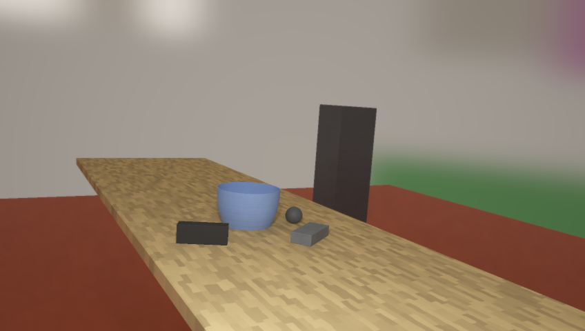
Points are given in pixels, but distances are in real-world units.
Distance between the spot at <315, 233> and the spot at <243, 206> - 17.5 centimeters
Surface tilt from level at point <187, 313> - 89 deg
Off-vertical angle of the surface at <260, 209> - 7 deg
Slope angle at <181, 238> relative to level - 90 deg
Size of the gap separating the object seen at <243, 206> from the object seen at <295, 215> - 2.7 centimeters
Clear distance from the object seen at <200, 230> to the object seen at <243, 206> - 8.4 centimeters
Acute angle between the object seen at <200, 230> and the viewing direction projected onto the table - 85 deg
